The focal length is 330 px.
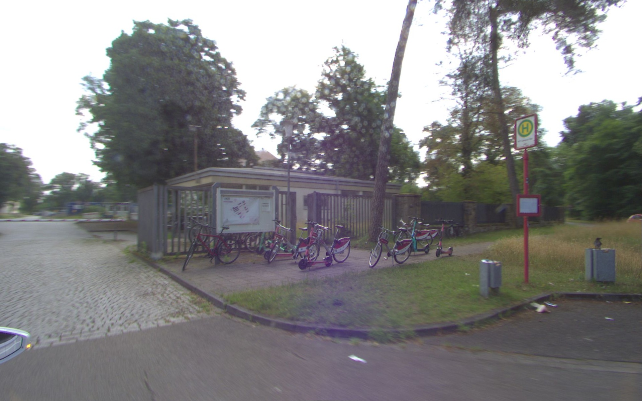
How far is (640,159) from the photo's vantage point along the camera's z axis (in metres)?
40.3

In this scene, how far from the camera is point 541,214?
6.53 m

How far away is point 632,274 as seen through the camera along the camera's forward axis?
7.35 meters

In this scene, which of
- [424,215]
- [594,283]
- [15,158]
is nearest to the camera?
[594,283]

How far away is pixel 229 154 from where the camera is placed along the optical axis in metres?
31.7

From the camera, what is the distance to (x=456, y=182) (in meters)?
28.0

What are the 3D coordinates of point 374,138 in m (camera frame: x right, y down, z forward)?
(5.42, -6.62, 33.34)

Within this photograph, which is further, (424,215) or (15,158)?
(15,158)

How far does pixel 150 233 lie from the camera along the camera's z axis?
415 inches

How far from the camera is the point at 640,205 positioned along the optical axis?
4009 centimetres

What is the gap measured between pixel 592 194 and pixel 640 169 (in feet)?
48.5

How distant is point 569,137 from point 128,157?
68.1m

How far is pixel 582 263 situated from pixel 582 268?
52 centimetres

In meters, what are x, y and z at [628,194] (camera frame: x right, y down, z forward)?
(38.38, -1.42, 41.01)

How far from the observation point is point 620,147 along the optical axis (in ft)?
140

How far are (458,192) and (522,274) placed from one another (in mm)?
21831

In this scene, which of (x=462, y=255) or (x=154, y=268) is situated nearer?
(x=154, y=268)

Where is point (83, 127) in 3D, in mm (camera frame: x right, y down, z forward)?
(-33155, -10564, 45734)

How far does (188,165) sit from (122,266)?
20023 millimetres

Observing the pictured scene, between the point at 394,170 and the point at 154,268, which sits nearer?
the point at 154,268

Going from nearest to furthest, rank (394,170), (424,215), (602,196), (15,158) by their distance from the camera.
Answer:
(424,215), (394,170), (602,196), (15,158)

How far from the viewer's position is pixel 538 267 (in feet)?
28.6

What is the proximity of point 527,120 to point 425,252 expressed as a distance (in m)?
6.15
